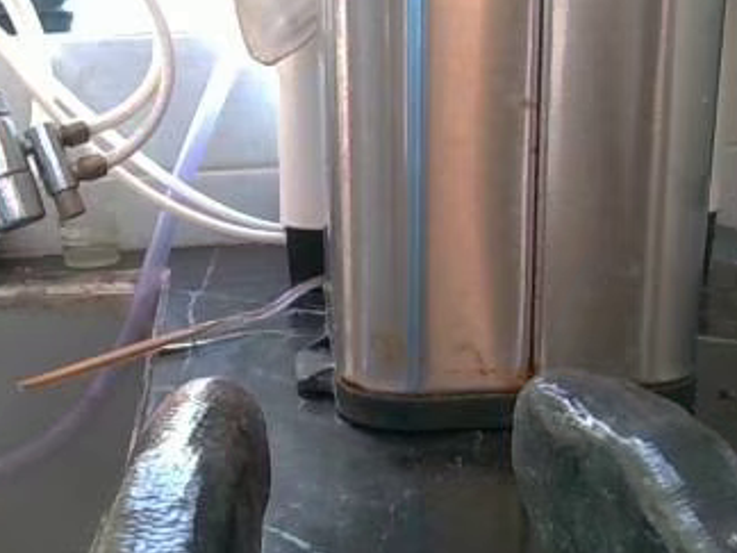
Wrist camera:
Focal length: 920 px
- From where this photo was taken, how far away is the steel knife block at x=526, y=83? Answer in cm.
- Its depth is about 25.8 centimeters.
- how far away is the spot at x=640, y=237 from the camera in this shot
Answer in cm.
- 27.6 centimeters, roughly.
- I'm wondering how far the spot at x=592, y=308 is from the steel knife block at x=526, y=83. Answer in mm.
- I'd say 70 millimeters.
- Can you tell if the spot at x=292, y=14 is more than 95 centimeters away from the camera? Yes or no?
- no
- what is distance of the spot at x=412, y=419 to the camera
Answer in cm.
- It's 28.0 centimeters away.
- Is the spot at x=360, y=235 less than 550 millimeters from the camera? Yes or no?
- yes
